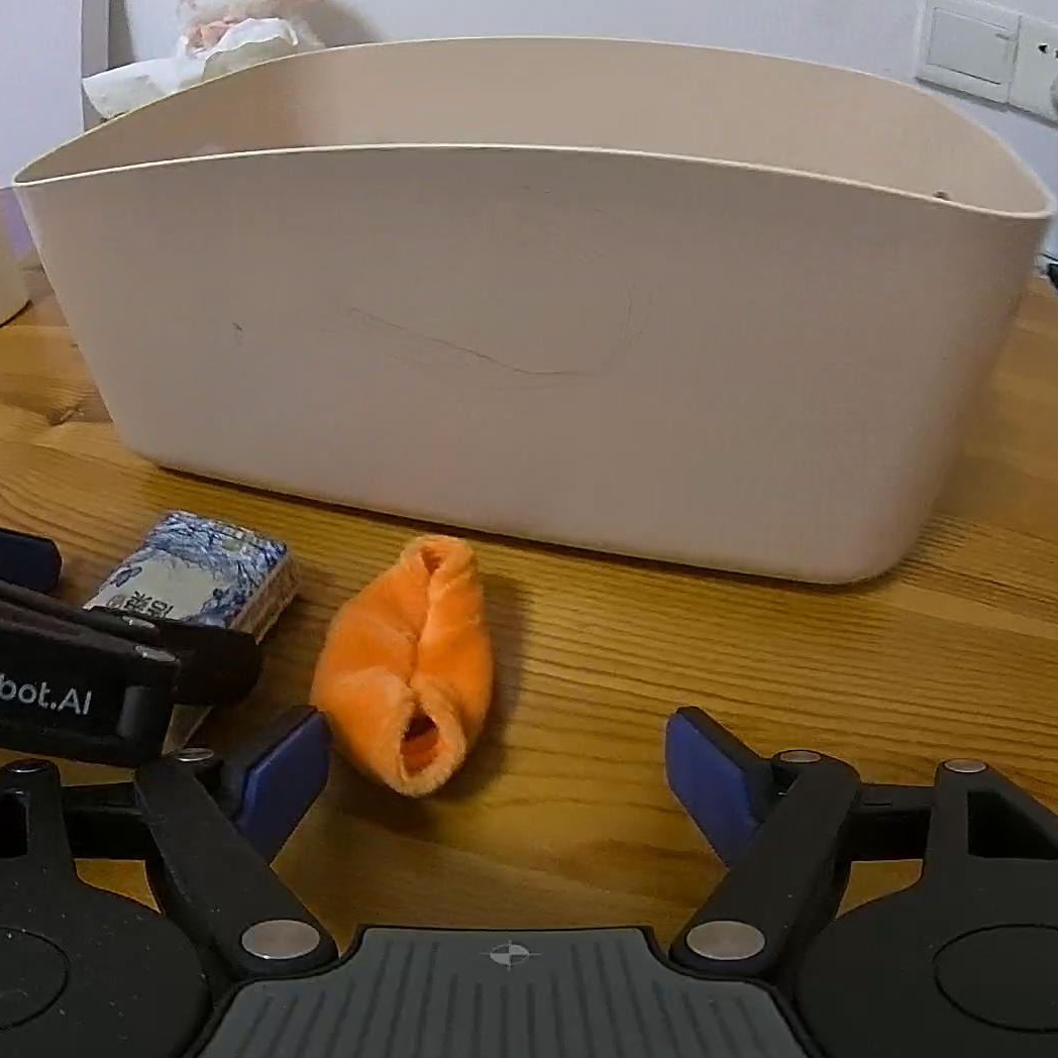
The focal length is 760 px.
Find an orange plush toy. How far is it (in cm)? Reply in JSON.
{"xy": [403, 668], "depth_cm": 15.9}
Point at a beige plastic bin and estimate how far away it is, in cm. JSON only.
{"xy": [655, 300], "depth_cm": 14.1}
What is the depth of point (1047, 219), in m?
0.11
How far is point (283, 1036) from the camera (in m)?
0.04
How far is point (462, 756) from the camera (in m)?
0.15
